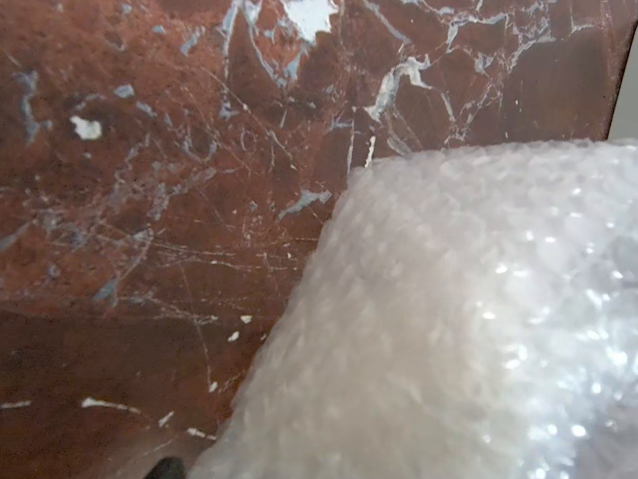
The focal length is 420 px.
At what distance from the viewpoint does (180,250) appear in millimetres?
114

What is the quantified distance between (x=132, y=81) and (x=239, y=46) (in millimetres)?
33

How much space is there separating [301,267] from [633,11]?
0.336m

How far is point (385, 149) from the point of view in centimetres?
16.0

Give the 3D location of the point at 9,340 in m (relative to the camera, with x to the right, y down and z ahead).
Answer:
(-0.069, 0.021, 0.092)

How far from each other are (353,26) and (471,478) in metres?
0.135

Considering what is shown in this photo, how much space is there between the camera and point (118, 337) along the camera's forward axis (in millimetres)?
105

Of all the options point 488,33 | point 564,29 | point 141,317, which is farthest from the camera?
point 564,29

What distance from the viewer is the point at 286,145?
0.436 ft

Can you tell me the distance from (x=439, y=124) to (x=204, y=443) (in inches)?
5.69

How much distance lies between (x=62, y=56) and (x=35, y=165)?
2.4 centimetres

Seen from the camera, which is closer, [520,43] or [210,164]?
[210,164]

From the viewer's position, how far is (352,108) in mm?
149

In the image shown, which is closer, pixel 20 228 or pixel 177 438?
pixel 20 228

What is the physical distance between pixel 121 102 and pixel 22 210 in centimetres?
3.3

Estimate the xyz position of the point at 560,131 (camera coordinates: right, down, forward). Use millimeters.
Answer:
(142, -60, 247)

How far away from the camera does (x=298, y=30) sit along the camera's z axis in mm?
133

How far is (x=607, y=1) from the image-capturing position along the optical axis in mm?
278

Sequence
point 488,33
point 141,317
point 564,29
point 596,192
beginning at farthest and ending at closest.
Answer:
point 564,29
point 488,33
point 141,317
point 596,192

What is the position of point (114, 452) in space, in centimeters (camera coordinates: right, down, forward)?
(-5.2, 5.1, 10.6)

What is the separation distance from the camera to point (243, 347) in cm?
12.7

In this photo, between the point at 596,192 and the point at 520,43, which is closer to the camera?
the point at 596,192

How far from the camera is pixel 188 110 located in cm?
11.3
